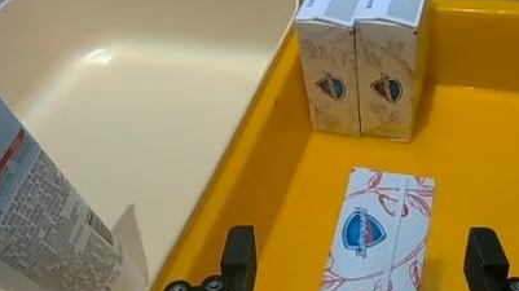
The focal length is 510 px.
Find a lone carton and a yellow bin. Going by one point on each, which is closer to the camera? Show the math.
Lone carton: pixel (377, 282), depth: about 18.0 cm
Yellow bin: pixel (497, 183), depth: about 32.0 cm
Comparison: 18.0 < 32.0
Closer to the camera: lone carton
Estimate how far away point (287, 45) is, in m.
0.324
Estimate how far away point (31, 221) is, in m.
0.226
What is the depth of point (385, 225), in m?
0.194
